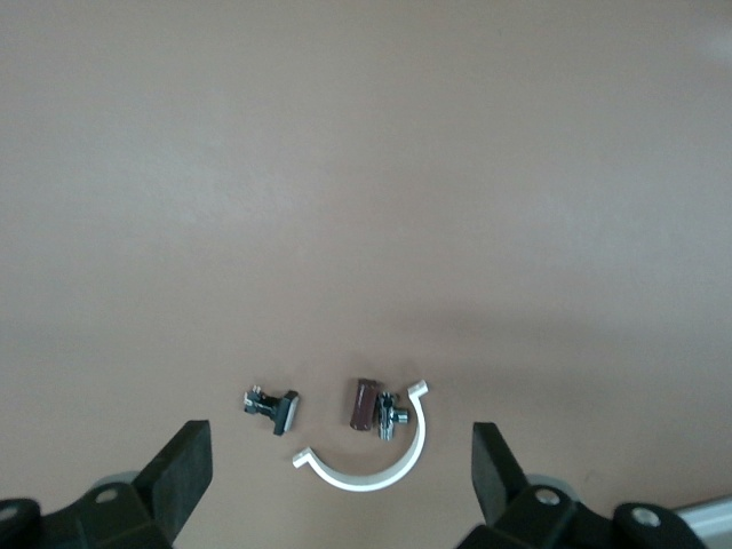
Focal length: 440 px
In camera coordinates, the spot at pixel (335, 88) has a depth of 21.3 in.
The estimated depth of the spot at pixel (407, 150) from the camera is 21.7 in.
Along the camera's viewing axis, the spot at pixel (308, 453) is 22.3 in out.
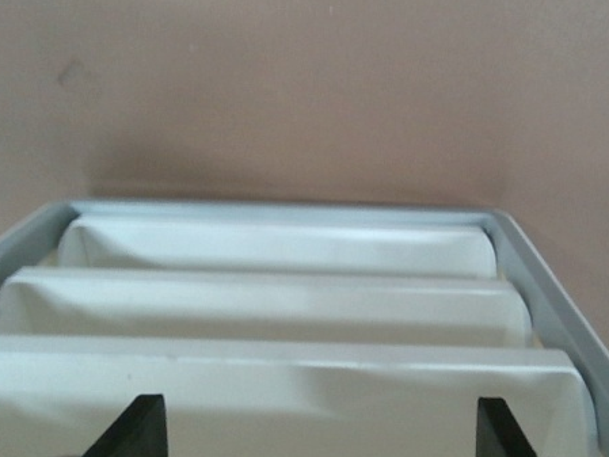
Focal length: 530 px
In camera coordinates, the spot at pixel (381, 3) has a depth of 10.9 in.
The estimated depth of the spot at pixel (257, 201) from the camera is 13.3 in.
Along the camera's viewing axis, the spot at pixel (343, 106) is 12.0 in out.
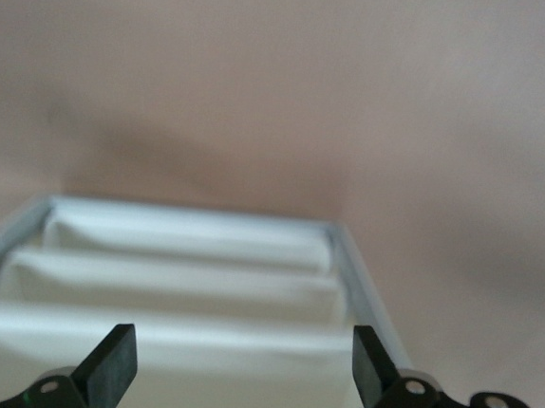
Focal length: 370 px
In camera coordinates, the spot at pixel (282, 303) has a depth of 11.4 in.
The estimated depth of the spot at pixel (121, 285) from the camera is 10.9 in.
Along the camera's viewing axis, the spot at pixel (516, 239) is 14.7 in out.
